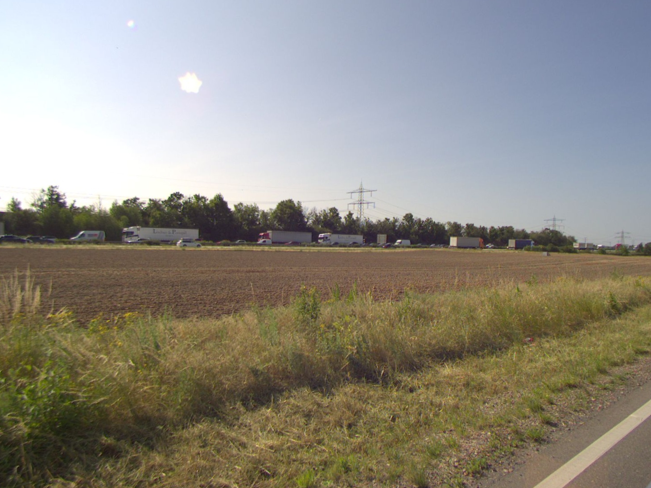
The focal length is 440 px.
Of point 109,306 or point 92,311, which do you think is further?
point 109,306

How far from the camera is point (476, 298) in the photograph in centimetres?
934

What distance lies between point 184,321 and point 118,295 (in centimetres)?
476

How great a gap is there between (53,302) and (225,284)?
6567 mm

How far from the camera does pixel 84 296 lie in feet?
40.8

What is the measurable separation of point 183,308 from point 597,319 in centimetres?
947

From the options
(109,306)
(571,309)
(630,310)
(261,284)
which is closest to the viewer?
(571,309)

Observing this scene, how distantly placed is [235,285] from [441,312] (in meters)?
9.86

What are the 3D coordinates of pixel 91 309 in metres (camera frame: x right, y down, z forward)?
(-5.35, 1.43, 10.10)

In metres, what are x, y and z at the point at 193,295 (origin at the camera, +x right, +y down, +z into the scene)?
(-3.82, 1.44, 12.86)

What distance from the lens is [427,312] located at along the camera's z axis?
8.30 m

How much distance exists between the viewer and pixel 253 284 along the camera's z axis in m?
16.9

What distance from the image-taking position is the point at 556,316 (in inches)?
349

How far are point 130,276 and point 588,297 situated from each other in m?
17.6

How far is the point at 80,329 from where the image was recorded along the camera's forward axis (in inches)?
312

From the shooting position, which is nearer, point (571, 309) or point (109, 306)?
point (571, 309)

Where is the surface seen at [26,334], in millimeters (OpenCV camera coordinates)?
(-4986, 1443, 7378)

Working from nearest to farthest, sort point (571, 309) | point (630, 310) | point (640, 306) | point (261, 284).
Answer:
point (571, 309) < point (630, 310) < point (640, 306) < point (261, 284)

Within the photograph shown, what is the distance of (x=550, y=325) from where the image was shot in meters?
8.74

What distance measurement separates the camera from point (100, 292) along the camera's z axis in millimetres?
13092

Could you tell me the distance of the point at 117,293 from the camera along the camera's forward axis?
43.3 ft

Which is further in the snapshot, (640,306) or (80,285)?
(80,285)

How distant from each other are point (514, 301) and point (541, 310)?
0.51 metres
